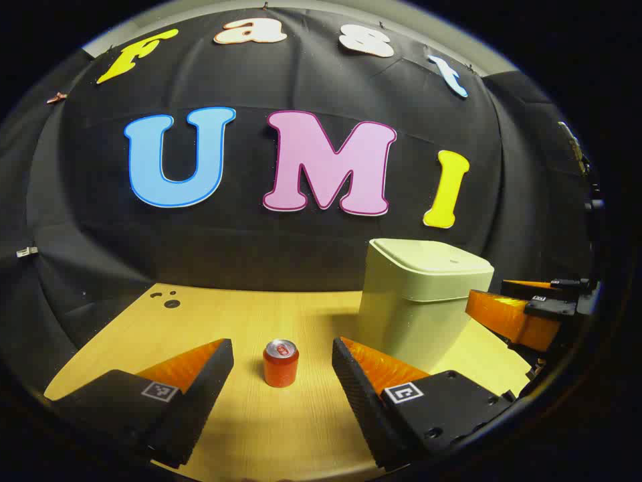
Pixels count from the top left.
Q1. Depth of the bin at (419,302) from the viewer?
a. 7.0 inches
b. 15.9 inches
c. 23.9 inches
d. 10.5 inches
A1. d

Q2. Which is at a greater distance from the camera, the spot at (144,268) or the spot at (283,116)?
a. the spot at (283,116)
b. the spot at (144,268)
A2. b

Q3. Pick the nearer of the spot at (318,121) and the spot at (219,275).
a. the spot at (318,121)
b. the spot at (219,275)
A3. a

